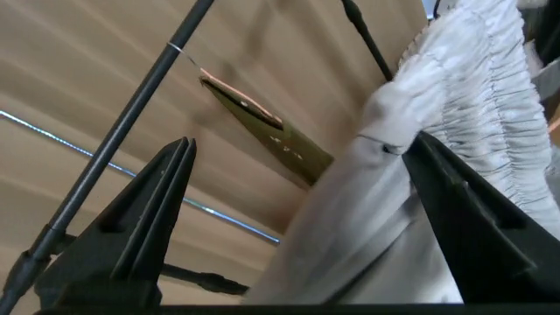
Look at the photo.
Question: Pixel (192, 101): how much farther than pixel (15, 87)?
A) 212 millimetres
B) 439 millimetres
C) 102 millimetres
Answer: A

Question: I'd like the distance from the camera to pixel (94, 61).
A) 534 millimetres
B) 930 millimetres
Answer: A

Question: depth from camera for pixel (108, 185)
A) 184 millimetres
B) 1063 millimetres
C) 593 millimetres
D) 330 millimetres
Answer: C

